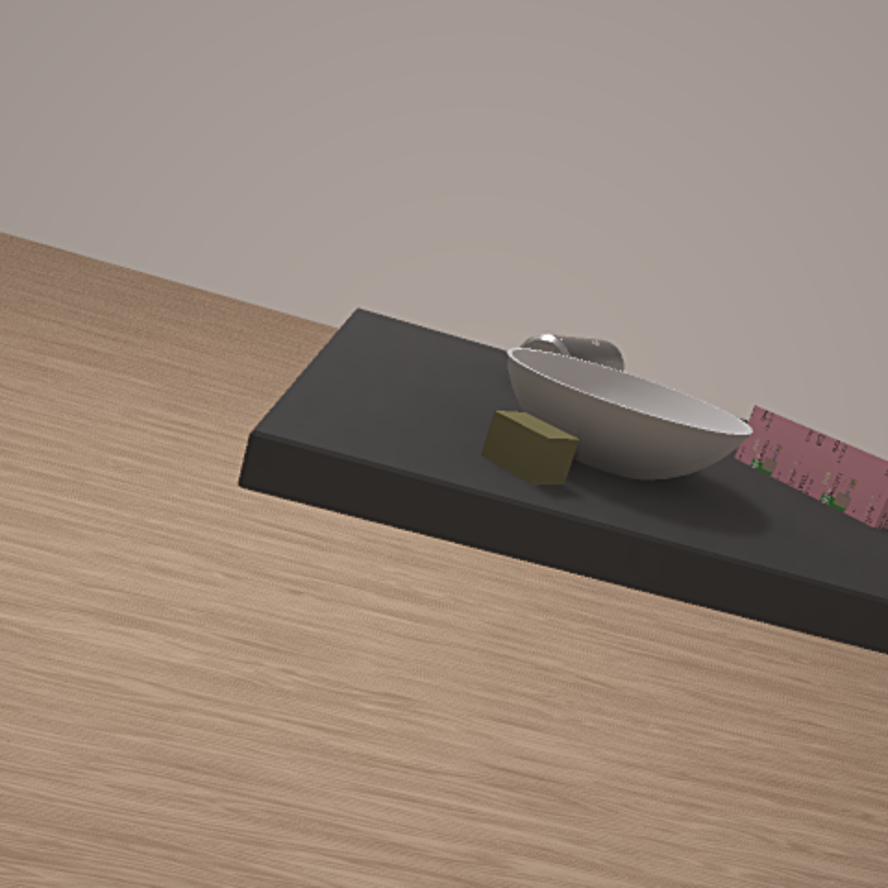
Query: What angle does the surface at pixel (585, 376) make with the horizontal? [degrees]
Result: 65 degrees.
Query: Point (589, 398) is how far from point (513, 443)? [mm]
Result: 53 millimetres.
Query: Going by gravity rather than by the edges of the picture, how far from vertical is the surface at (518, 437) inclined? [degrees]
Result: 1 degree.
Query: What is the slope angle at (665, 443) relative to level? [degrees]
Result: 61 degrees.
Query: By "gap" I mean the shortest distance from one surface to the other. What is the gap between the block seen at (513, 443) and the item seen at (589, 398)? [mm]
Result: 17 millimetres.
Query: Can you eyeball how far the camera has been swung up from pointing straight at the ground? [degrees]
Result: 75 degrees.
